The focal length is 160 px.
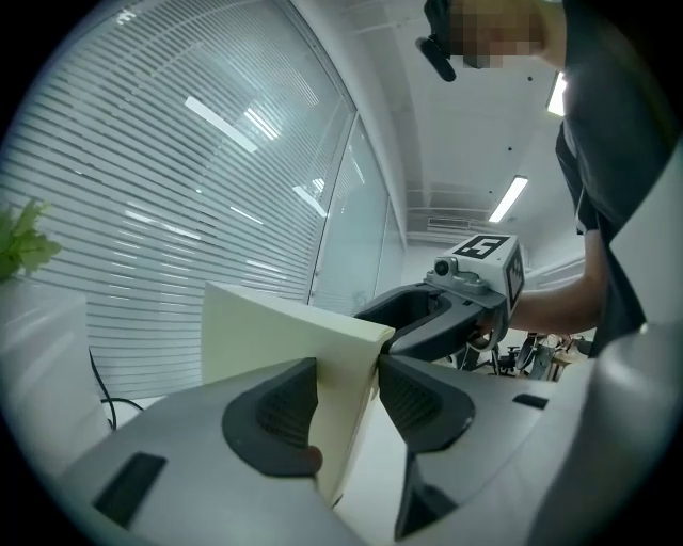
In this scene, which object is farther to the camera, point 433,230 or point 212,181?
point 433,230

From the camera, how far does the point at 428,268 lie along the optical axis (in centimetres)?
352.2

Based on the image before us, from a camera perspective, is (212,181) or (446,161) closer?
(212,181)

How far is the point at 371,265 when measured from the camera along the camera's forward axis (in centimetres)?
152.1

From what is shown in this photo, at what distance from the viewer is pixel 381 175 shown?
151.1 centimetres

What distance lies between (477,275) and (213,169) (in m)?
0.575

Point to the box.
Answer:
(279, 342)

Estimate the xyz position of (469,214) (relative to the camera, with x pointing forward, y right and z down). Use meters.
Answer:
(2.794, 2.669, -1.281)

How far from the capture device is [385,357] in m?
0.090

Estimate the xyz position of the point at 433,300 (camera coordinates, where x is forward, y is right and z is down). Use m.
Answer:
(0.168, 0.103, 0.029)

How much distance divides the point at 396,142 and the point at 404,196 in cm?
111.7

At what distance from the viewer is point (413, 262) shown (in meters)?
3.673

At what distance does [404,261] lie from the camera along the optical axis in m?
3.753

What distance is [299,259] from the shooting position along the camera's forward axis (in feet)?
2.138

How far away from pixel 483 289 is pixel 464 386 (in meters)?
0.131

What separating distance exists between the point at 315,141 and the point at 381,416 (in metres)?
1.095

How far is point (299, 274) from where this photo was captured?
66.2 cm

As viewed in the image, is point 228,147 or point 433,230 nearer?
point 228,147
